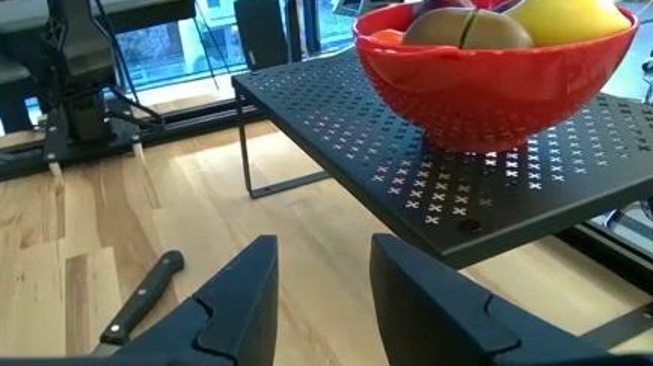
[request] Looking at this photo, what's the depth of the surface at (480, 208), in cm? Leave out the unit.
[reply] 24.4
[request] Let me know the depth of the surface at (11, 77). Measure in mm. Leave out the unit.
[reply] 816
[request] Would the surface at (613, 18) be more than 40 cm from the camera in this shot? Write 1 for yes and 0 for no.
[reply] 0
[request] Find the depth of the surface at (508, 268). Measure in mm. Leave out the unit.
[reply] 415
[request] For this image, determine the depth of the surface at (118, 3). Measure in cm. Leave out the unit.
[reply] 93.5
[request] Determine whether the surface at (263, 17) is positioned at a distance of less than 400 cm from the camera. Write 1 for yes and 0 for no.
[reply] 1
